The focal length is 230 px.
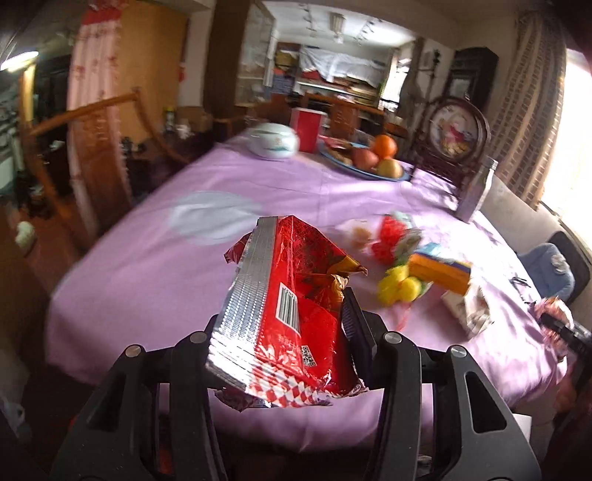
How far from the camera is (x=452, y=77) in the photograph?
139.8 cm

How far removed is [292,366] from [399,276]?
0.749 ft

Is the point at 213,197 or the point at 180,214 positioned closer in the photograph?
the point at 180,214

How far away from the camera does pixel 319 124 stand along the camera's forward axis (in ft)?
2.138

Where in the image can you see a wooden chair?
(85, 147)

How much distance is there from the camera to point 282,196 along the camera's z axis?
0.436 metres

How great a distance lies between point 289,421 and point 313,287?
0.412ft

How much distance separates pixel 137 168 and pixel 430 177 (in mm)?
1915

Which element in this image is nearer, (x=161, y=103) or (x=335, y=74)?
(x=161, y=103)

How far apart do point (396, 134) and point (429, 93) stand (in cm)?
83.9

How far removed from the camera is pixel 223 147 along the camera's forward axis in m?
0.616

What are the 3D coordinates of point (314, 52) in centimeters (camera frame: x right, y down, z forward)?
(39.2, -401.4, 375.6)

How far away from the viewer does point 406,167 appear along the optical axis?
0.754 meters

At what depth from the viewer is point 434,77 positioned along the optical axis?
1737 mm

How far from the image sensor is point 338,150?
2.159 feet

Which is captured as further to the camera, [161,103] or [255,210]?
[161,103]

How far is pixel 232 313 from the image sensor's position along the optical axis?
70mm

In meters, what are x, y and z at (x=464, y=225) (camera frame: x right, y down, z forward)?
(0.482, -0.034, 0.525)

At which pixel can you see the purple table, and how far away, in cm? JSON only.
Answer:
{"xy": [147, 259], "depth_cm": 24.7}
